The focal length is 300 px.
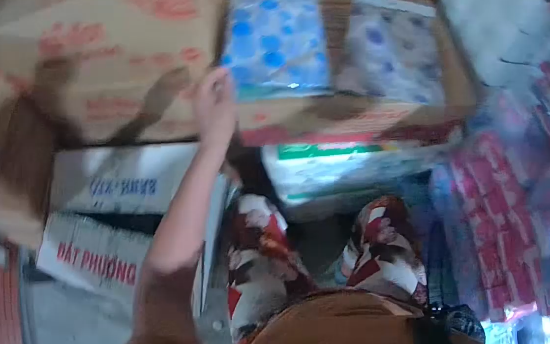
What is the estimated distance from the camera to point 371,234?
65.0 centimetres

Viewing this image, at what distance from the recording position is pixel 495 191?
48.0 cm

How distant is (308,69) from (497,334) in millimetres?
790

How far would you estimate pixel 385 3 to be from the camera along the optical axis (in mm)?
621

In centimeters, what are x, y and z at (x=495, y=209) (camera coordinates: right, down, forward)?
(42.6, 9.3, 48.0)

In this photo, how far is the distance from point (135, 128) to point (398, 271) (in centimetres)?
67.8

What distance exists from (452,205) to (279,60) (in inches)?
19.56

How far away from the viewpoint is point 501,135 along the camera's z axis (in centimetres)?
45.9

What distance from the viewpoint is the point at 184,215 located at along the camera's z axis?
379 mm

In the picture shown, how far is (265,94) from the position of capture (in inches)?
20.36

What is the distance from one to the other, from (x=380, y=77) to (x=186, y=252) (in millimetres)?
442

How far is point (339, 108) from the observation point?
1.750 feet

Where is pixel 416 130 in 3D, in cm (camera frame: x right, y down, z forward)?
(30.9, -8.6, 60.7)

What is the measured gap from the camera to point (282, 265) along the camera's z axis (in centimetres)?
57.3

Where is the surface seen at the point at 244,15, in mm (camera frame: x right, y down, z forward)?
(-72, -316, 560)

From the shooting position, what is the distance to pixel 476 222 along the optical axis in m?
0.533
